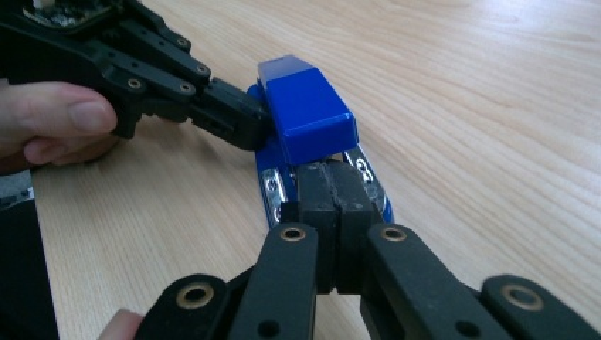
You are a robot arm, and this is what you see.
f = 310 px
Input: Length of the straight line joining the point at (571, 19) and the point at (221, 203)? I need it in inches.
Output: Roughly 11.1 in in a straight line.
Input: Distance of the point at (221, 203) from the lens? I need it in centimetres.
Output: Its depth is about 16.8 cm.
